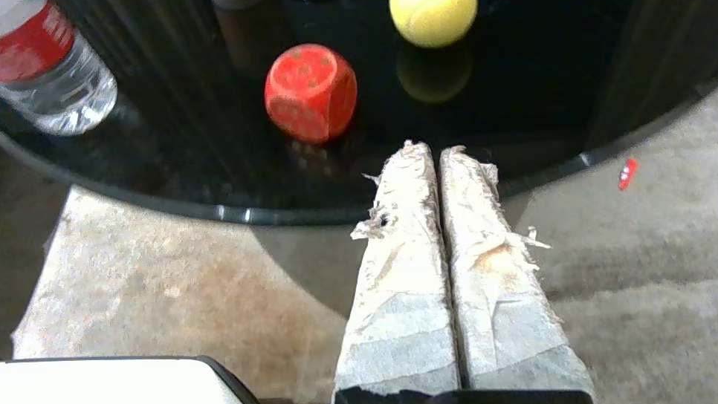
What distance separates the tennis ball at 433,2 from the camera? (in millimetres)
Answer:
336 millimetres.
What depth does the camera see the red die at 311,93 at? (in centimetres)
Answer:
31.1 centimetres.
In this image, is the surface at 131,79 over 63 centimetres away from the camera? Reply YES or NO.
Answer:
NO.
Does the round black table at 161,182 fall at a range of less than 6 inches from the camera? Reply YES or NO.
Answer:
NO.
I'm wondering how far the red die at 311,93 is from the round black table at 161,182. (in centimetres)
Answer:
13.1 centimetres.
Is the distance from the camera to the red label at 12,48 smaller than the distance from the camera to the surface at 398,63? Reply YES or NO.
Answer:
YES.
